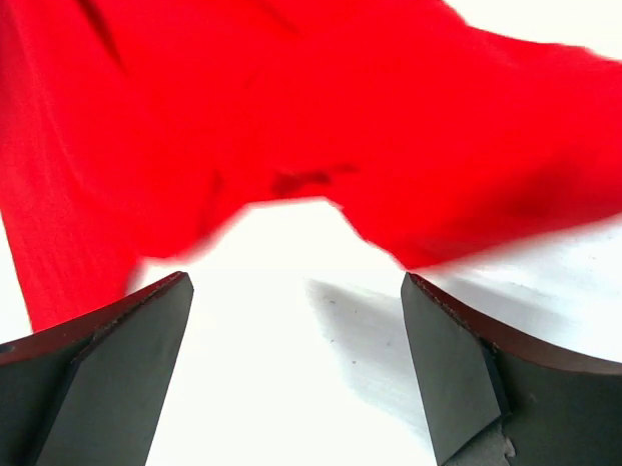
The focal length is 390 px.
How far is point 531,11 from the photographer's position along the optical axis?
15.5 cm

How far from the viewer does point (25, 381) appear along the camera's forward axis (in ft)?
0.208

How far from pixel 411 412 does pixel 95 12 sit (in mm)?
314

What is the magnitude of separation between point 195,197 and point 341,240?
3.90 inches

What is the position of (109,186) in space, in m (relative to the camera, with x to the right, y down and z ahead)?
(-0.141, -0.033, 0.274)

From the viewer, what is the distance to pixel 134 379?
0.102 metres

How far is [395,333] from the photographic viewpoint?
201 mm

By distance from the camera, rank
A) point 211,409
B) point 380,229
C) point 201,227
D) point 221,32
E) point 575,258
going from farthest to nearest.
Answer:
point 211,409 → point 201,227 → point 221,32 → point 380,229 → point 575,258

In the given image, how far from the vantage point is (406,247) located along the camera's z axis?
191mm

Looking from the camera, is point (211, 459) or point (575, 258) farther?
point (211, 459)

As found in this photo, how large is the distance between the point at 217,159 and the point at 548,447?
0.211 meters

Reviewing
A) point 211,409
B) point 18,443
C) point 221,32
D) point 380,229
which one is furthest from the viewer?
point 211,409

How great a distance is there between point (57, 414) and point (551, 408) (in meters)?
0.084

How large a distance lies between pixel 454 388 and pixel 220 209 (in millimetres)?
179

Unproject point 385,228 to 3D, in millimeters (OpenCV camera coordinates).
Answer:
(37, -2, 194)

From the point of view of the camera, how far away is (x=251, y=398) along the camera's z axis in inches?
10.00

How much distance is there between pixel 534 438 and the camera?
0.208ft

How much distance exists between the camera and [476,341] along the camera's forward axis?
84 millimetres

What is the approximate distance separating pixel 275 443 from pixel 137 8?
0.290 meters

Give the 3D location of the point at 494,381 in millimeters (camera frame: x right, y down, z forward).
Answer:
(36, 29, 75)

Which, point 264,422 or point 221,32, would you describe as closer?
point 221,32

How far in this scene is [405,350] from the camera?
20.0 cm

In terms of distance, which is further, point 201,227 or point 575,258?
point 201,227
